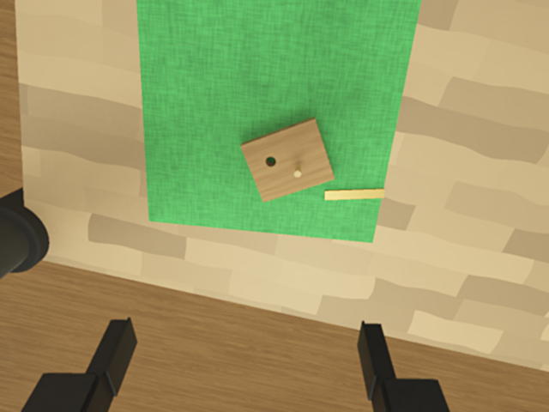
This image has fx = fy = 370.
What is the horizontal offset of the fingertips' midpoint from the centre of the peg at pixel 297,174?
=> 2.8 cm
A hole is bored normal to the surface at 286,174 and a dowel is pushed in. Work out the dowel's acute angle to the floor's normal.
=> 0°
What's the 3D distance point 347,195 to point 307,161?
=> 6.2 cm
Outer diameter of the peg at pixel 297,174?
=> 0.7 cm
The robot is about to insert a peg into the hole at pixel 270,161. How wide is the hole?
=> 1.1 cm
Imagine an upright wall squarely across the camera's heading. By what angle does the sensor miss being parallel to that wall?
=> 67°
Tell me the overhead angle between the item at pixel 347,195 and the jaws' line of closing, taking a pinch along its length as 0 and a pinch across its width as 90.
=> 4°
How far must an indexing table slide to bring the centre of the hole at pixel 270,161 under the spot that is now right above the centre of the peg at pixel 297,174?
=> 2.9 cm
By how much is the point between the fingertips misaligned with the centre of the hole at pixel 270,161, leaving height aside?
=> 2.1 cm
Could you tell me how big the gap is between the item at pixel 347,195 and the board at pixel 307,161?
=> 1.4 cm
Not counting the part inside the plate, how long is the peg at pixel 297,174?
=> 2.6 cm
